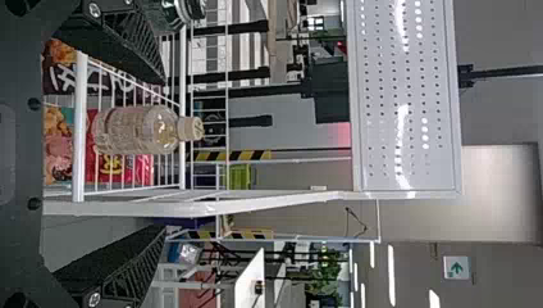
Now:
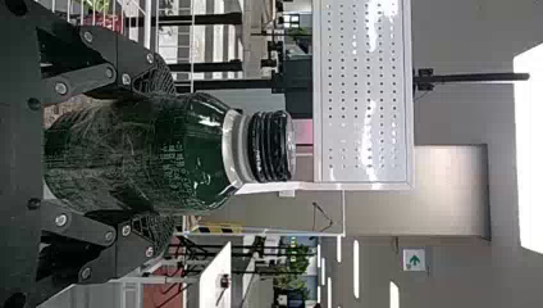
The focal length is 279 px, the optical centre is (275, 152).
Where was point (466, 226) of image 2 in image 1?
[516, 232]
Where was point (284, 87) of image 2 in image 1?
[313, 92]
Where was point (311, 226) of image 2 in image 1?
[344, 232]
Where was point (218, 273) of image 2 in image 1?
[252, 280]
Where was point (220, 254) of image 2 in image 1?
[254, 261]
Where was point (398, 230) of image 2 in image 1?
[438, 236]
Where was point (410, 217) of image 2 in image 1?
[451, 222]
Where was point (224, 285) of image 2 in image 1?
[258, 292]
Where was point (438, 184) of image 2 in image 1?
[481, 186]
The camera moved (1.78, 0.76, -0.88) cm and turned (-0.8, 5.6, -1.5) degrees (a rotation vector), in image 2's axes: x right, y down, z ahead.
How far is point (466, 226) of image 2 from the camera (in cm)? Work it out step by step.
Same point in image 1: (516, 232)
Lens distortion: small
Without the rotation = (516, 232) rotated by (0.8, -5.6, 1.5) degrees = (469, 228)
Disparity in x = 469 - 466 = 3 px, too small to triangulate
Depth by eye ≈ 208.8 cm
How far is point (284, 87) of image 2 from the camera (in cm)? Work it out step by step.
Same point in image 1: (313, 92)
Lens distortion: small
Without the rotation = (313, 92) rotated by (0.8, -5.6, 1.5) degrees = (287, 89)
Disparity in x = 287 - 284 = 3 px, too small to triangulate
Depth by eye ≈ 146.9 cm
